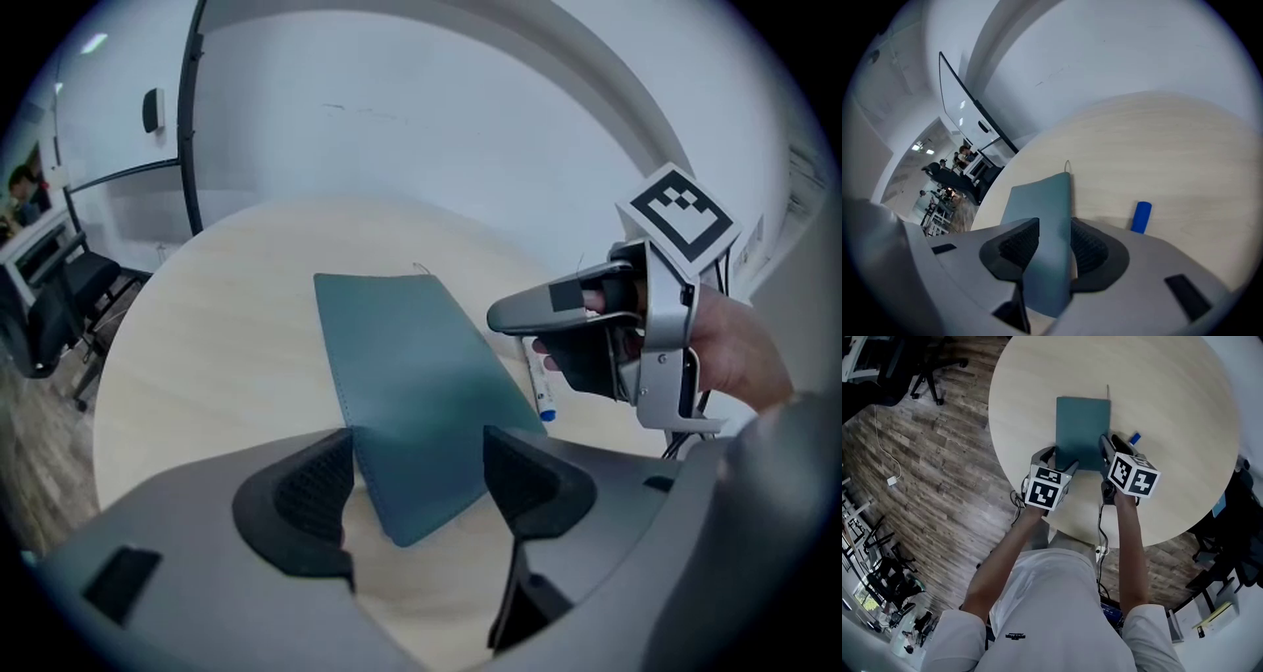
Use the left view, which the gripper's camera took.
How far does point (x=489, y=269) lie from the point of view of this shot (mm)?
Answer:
Roughly 392 mm.
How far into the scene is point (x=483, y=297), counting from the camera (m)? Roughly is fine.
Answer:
Roughly 0.31 m.
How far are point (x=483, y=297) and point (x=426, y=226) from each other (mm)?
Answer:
Roughly 258 mm.
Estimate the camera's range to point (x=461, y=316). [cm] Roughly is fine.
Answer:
Roughly 25 cm.
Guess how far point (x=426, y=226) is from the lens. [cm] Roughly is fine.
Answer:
Roughly 44 cm.
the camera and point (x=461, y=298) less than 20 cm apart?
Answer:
No.
